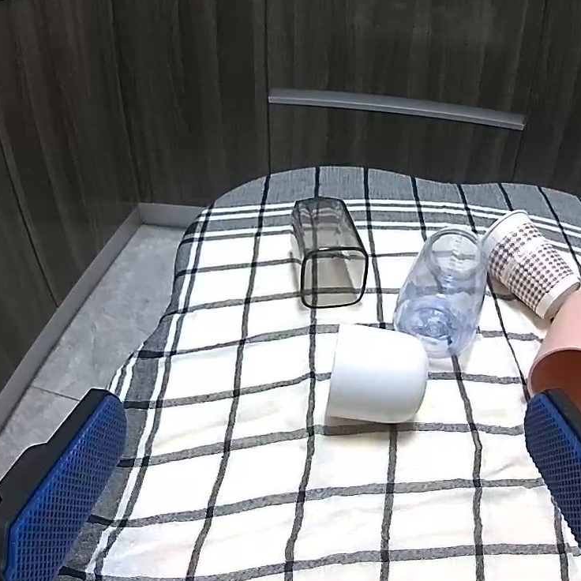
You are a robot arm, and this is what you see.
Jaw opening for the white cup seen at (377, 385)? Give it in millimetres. 65 millimetres.
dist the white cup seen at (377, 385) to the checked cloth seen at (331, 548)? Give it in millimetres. 111 millimetres.
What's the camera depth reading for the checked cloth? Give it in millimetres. 261 millimetres.
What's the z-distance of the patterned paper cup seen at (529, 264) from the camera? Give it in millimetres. 420 millimetres.
